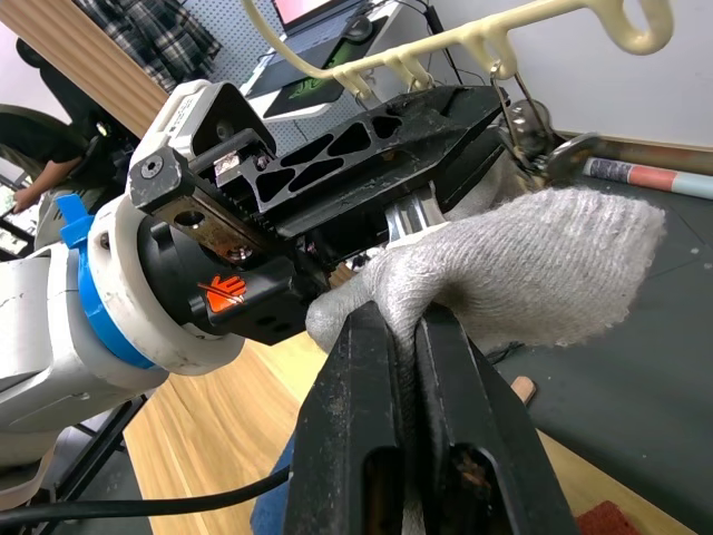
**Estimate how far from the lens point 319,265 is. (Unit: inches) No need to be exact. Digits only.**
5

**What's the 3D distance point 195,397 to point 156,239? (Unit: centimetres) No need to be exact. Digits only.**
43

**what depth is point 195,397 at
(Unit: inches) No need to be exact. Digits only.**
20

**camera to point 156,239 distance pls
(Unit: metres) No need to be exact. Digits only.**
0.13

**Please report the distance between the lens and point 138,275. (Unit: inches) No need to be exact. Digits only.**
5

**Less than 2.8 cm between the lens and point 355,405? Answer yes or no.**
No

